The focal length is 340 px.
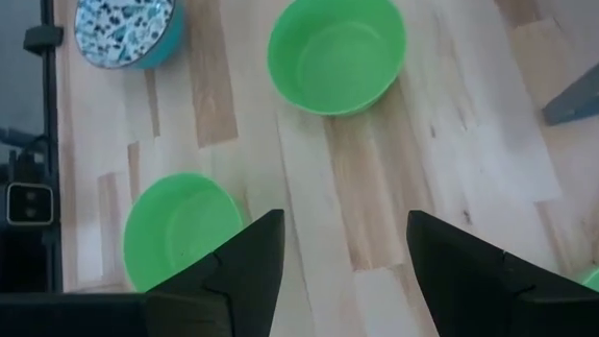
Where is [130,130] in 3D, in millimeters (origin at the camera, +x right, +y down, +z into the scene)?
(-189, -42, 386)

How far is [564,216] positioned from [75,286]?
0.47 m

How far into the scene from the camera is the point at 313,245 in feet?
1.00

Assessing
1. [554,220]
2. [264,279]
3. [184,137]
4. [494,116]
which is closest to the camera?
[264,279]

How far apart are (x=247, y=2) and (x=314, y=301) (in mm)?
313

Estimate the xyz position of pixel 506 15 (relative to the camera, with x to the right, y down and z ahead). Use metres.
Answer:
(0.183, -0.135, 0.285)

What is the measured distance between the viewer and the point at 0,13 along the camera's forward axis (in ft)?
1.58

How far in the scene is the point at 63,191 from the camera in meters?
0.40

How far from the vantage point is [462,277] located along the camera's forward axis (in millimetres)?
72

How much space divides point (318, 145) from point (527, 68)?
0.19m

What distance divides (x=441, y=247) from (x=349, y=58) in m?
0.27

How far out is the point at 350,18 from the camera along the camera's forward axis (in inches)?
12.48

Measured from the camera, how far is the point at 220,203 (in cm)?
33.7

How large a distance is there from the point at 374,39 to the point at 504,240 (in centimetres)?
20.9

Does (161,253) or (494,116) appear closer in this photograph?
(494,116)

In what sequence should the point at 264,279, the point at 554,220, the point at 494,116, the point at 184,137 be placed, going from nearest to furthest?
the point at 264,279, the point at 554,220, the point at 494,116, the point at 184,137

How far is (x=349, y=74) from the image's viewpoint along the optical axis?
31.7 centimetres

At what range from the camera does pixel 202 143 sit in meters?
0.36

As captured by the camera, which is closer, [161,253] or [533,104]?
[533,104]

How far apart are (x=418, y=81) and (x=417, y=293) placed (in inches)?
7.21

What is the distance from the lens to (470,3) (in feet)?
0.97

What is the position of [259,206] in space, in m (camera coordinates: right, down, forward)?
(-0.037, 0.036, 0.326)
